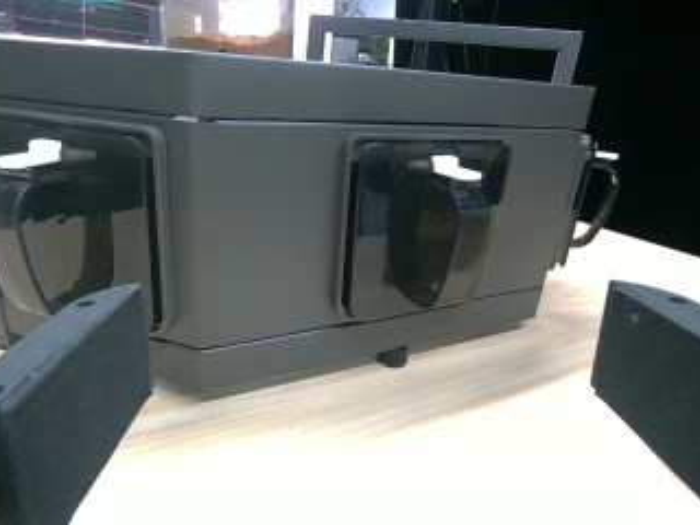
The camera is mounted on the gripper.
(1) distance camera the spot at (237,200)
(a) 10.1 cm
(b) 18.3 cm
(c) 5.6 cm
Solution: (b) 18.3 cm
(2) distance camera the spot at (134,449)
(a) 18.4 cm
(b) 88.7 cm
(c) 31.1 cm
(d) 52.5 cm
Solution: (a) 18.4 cm
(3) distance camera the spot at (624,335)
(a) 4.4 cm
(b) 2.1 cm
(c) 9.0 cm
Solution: (c) 9.0 cm
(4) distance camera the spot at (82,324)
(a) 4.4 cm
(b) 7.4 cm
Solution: (b) 7.4 cm
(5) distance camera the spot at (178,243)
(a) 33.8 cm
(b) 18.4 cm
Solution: (b) 18.4 cm
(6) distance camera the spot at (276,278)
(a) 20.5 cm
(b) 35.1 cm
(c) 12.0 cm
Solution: (a) 20.5 cm
